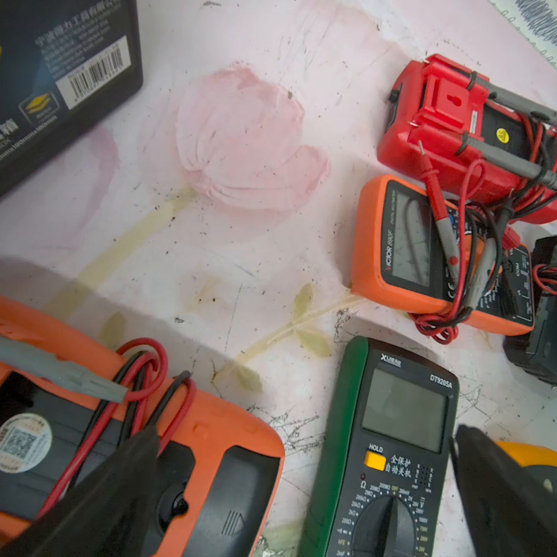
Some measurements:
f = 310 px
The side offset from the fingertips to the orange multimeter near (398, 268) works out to 6 centimeters right.
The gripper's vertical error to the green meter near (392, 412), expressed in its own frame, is 8 centimeters down.
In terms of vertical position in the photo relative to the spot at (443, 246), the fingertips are further down.
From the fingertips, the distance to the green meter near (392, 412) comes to 12 centimeters.
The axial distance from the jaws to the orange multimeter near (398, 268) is 12 centimeters.
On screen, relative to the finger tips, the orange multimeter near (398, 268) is higher.
